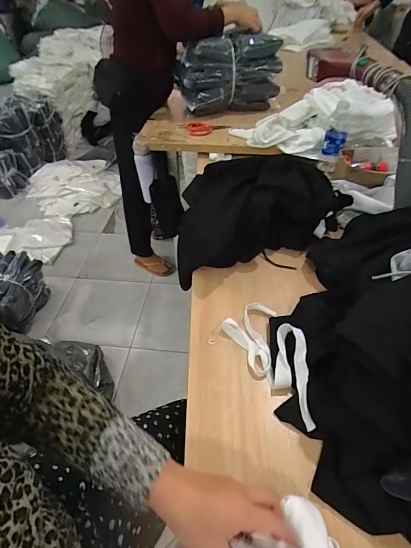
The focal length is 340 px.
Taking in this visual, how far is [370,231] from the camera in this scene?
699 mm

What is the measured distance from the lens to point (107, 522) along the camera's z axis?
45.8 centimetres

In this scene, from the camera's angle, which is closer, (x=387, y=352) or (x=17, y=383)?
(x=17, y=383)

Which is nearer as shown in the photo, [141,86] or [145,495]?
[145,495]

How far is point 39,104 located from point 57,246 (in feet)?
3.43

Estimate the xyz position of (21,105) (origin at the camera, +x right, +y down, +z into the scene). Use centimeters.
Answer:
(-115.7, -105.6, 212.5)

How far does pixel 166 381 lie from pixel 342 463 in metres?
1.05

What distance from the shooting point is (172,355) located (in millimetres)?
1414

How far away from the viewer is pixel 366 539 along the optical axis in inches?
15.66

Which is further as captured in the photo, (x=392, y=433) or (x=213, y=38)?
(x=213, y=38)

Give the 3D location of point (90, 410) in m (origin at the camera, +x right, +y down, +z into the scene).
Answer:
(-0.122, 0.145, 0.359)

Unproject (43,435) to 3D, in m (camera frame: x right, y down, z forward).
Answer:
(-0.167, 0.167, 0.348)

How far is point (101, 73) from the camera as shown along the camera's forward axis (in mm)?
1145

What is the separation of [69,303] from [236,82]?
119.5 cm

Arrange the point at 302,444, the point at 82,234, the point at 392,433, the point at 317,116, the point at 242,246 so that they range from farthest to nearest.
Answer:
the point at 82,234 → the point at 317,116 → the point at 242,246 → the point at 302,444 → the point at 392,433

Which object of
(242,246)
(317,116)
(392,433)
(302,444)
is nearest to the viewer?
(392,433)

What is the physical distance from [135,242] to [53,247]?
0.50 m

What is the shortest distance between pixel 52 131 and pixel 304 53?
1.75 meters

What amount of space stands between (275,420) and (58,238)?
1693 millimetres

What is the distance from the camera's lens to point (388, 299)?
0.47 m

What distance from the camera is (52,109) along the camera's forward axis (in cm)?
230.3

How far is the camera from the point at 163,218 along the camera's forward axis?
1.35 metres

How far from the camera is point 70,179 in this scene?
7.261 feet
